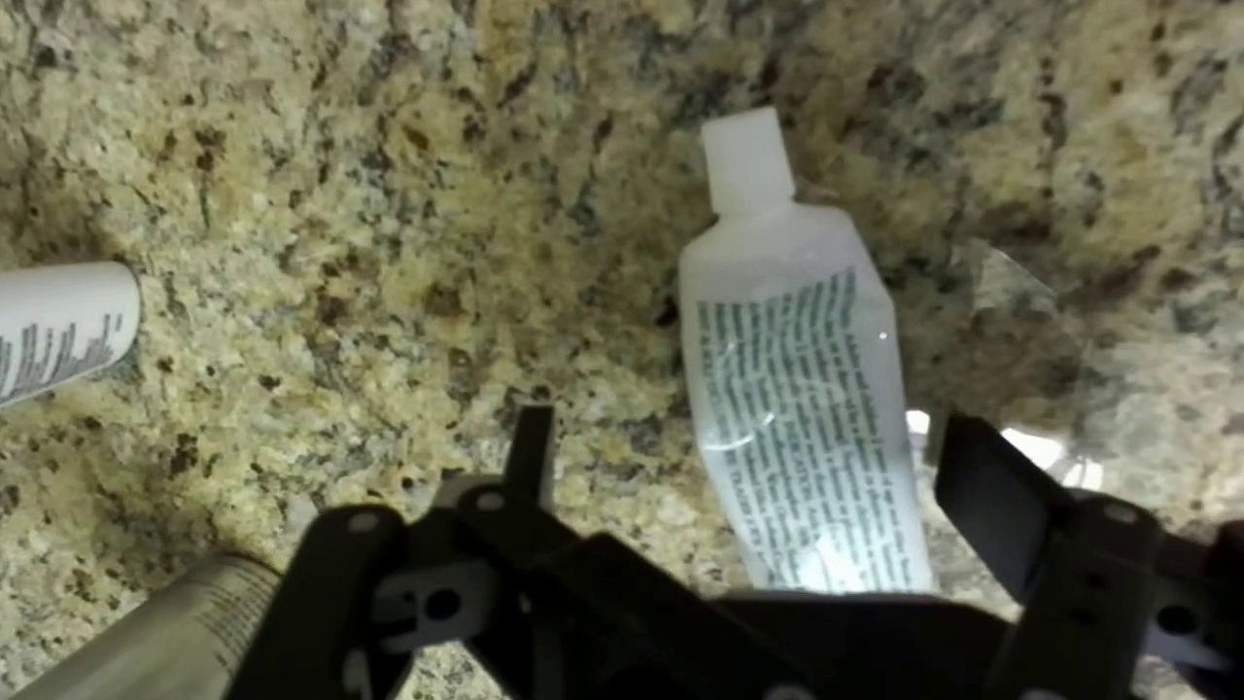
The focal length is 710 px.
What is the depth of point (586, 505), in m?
0.198
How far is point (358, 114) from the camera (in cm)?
18.3
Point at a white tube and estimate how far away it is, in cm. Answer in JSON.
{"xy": [66, 302], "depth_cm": 19.5}
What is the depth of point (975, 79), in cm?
14.6
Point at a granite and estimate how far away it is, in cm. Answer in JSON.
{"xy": [386, 181], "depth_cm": 18.6}
